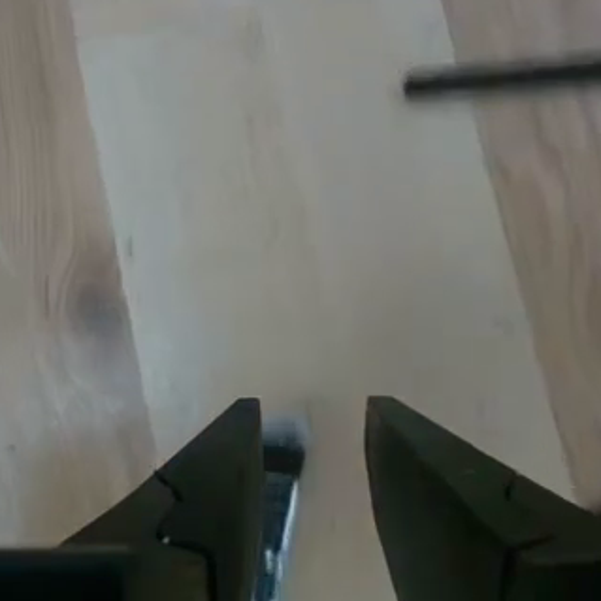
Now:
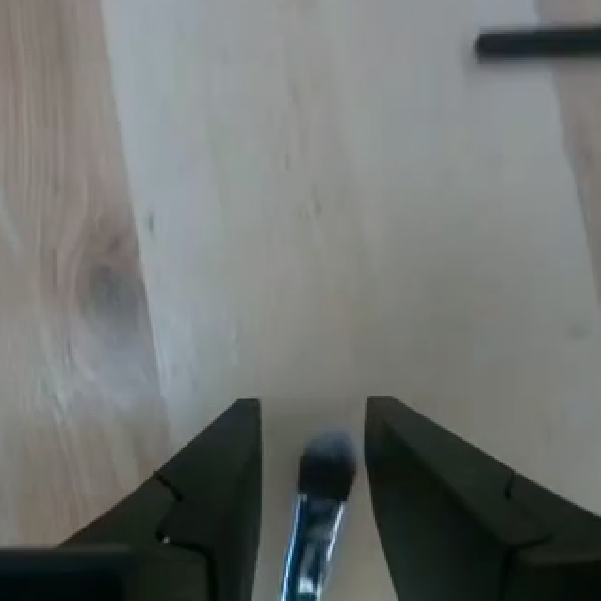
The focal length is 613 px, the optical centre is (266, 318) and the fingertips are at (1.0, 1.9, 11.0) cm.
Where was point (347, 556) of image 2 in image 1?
[307, 528]
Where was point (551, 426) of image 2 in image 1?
[482, 405]
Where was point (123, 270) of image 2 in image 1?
[107, 292]
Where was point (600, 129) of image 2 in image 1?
[513, 151]
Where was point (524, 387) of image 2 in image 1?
[457, 372]
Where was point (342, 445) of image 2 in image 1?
[291, 428]
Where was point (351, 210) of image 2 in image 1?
[303, 229]
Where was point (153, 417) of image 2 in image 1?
[138, 419]
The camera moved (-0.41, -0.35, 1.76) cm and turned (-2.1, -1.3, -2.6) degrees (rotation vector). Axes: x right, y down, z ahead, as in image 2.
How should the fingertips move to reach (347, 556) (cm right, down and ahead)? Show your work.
Same point in image 1: (307, 528)
Lens distortion: small
Without the rotation = (307, 528) rotated by (2.1, 1.3, 2.6) degrees = (311, 505)
Disparity in y = 505 − 556 = -51 px
Pixels from centre = 505 − 318 = 187 px
Depth = (focal length × move down − pixels from centre × move ahead) ÷ disparity = (613 × (-0.35) − 187 × 1.76) ÷ (-51) = (-214.55 − 329.12) ÷ (-51) = -543.67 ÷ (-51) = 10.7 cm
Right of the camera = (x − centre x) × depth ÷ focal length = (347 − 266) × 10.7 ÷ 613 = 1.4 cm
Down from the camera = (y − centre y) × depth ÷ focal length = (556 − 318) × 10.7 ÷ 613 = 4.2 cm
From the fingertips = (right, down, depth) − fingertips = (1.4, 4.2, 10.7) − (1.0, 1.9, 11.0) = (0.4, 2.3, -0.3) cm
Between the fingers? no
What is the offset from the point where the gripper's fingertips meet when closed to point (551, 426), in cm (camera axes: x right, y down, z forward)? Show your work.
Same point in image 1: (482, 405)
Lens distortion: small
Without the rotation = (482, 405) rotated by (2.1, 1.3, 2.6) degrees = (493, 393)
Disparity in x = 493 − 551 = -58 px
Pixels from centre = 493 − 266 = 227 px
Depth = (focal length × move right − pixels from centre × move ahead) ÷ disparity = (613 × (-0.41) − 227 × 1.76) ÷ (-58) = (-251.33 − 399.52) ÷ (-58) = -650.85 ÷ (-58) = 11.2 cm
Right of the camera = (x − centre x) × depth ÷ focal length = (551 − 266) × 11.2 ÷ 613 = 5.2 cm
Down from the camera = (y − centre y) × depth ÷ focal length = (426 − 318) × 11.2 ÷ 613 = 2.0 cm
From the fingertips = (right, down, depth) − fingertips = (5.2, 2.0, 11.2) − (1.0, 1.9, 11.0) = (4.2, 0.1, 0.2) cm
Between the fingers? maybe
